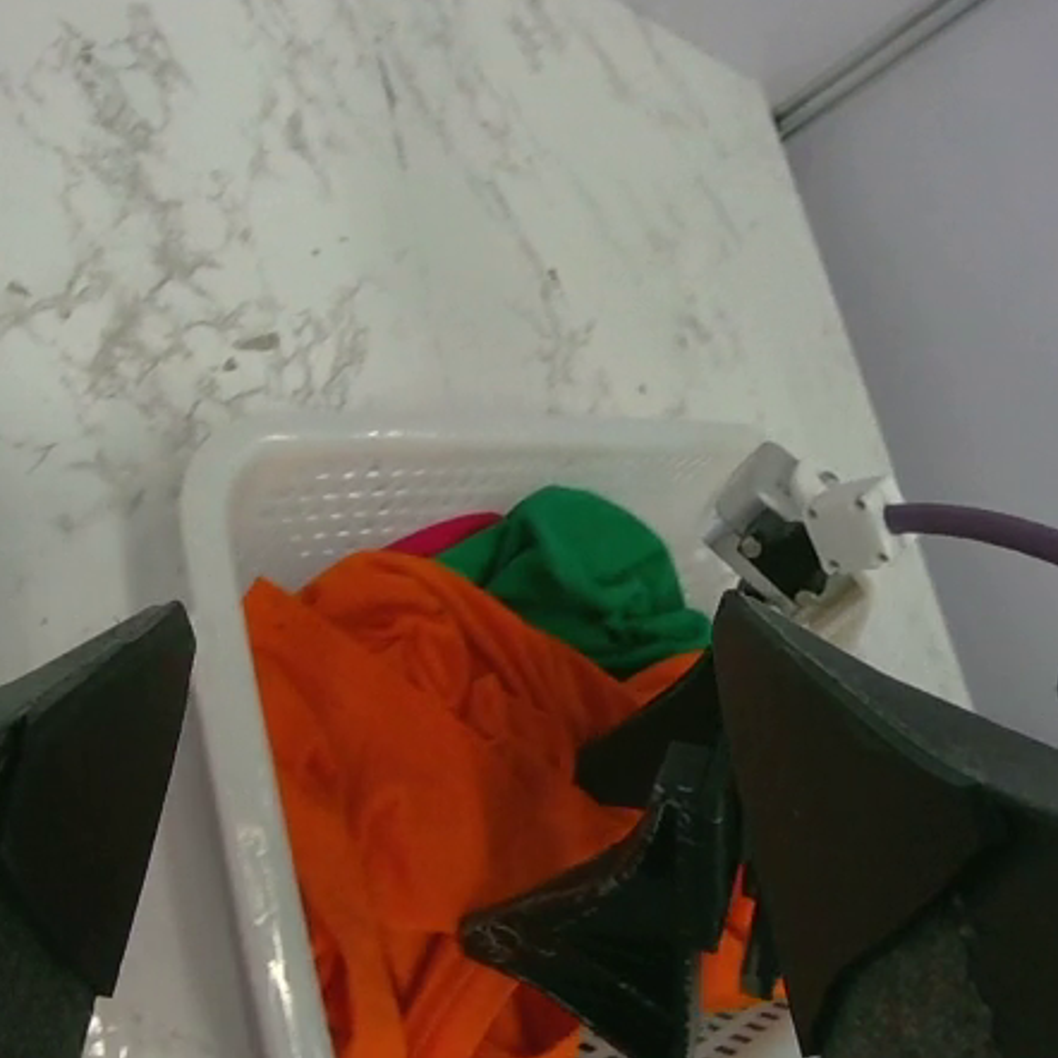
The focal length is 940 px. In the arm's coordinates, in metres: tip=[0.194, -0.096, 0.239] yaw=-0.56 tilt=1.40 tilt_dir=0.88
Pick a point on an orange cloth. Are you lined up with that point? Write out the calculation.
Orange cloth: pixel (427, 716)
Spot straight below the gripper: (33, 814)
Gap right in the picture ≈ 0.102 m
Gap up in the picture ≈ 0.032 m
Picture right, in the arm's axes = (cos(yaw), sin(yaw)) = (cos(-0.56), sin(-0.56)) = (0.847, -0.531)
Picture up, in the arm's axes = (-sin(yaw), cos(yaw)) = (0.531, 0.847)
Move = gap right × picture right + gap up × picture up = 0.102 × (0.847, -0.531) + 0.032 × (0.531, 0.847) = (0.103, -0.027) m
Goal = tip + move = (0.194, -0.096) + (0.103, -0.027) = (0.297, -0.123) m
Distance to move = √(0.103² + (-0.027)²) = 0.106 m
Lined up (within 0.02 m)? 0.106 ≥ 0.02, so no
